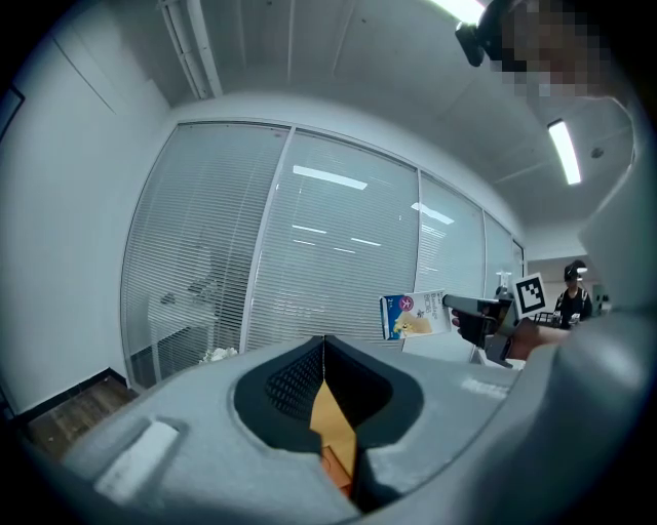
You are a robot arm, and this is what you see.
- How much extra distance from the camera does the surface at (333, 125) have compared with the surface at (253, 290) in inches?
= 7.7
